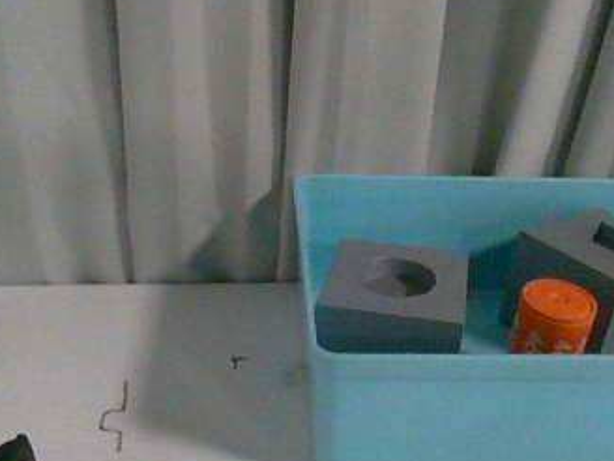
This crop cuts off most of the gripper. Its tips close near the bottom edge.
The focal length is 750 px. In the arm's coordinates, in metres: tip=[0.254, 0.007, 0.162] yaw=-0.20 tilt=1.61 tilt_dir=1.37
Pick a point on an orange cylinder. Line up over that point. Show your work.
Orange cylinder: pixel (558, 312)
Going straight down, the gripper lands: below the picture
Error right in the picture ≈ 0.179 m
Error up in the picture ≈ 0.309 m
Picture right, in the arm's axes = (cos(yaw), sin(yaw)) = (cos(-0.20), sin(-0.20)) = (0.980, -0.199)
Picture up, in the arm's axes = (-sin(yaw), cos(yaw)) = (0.199, 0.980)
Move = error right × picture right + error up × picture up = 0.179 × (0.980, -0.199) + 0.309 × (0.199, 0.980) = (0.237, 0.267) m
Goal = tip + move = (0.254, 0.007) + (0.237, 0.267) = (0.491, 0.274) m
Distance to move = √(0.237² + 0.267²) = 0.357 m
Already lined up (within 0.02 m)? 0.357 ≥ 0.02, so no
